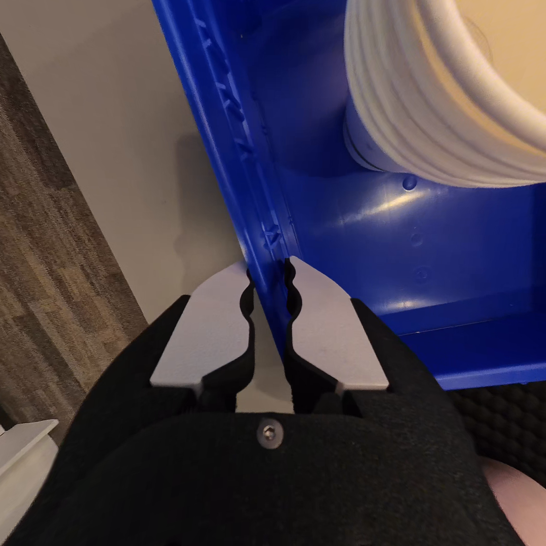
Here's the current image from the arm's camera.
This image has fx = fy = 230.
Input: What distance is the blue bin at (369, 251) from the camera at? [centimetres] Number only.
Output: 18.9
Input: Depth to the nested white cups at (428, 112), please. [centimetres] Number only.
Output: 5.5
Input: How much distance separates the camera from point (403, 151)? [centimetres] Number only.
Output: 7.3
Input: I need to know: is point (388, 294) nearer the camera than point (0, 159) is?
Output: yes
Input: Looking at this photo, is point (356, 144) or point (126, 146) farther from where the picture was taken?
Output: point (126, 146)
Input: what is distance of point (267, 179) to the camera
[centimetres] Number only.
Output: 15.2
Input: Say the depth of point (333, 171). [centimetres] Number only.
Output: 17.3
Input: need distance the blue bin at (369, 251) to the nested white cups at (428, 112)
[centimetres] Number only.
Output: 14.1
